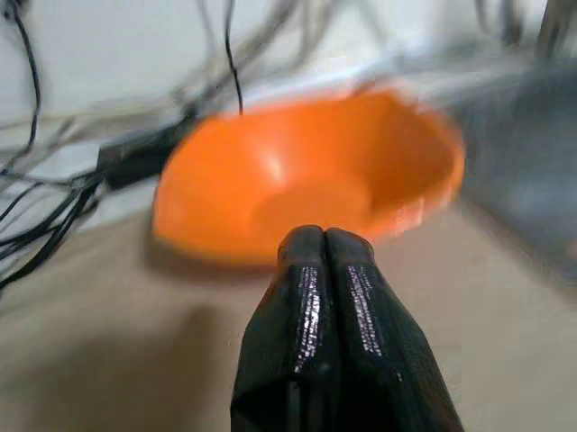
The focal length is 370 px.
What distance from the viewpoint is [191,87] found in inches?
15.74

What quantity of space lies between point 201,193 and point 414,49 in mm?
353

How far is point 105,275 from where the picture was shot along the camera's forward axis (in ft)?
0.911

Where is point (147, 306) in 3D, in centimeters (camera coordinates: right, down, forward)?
(-9.7, 5.9, 24.4)

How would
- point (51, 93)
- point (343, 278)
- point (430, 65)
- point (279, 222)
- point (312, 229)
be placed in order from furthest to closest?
point (430, 65) → point (51, 93) → point (279, 222) → point (312, 229) → point (343, 278)

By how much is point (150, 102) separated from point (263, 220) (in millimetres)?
218

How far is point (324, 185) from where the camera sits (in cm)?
30.5

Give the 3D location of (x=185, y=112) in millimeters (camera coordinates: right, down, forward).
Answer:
(-116, -116, 398)

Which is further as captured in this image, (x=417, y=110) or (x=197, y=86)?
(x=197, y=86)

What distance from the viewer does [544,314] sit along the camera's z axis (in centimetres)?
18.1

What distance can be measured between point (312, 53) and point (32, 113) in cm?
31.0

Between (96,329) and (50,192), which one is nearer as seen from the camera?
(96,329)

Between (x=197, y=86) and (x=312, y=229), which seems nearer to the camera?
(x=312, y=229)

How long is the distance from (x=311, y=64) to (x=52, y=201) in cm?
32.2

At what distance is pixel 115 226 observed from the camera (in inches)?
12.84

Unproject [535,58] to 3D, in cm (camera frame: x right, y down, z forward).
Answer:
(28.5, -18.8, 42.3)

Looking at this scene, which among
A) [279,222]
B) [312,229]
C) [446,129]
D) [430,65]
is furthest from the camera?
[430,65]

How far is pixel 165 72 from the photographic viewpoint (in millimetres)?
389

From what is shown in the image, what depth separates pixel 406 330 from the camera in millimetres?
64

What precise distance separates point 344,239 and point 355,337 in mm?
30

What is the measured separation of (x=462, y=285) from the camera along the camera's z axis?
0.204 metres

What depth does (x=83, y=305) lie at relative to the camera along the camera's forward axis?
0.259m

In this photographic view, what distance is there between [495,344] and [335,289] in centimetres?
14.4
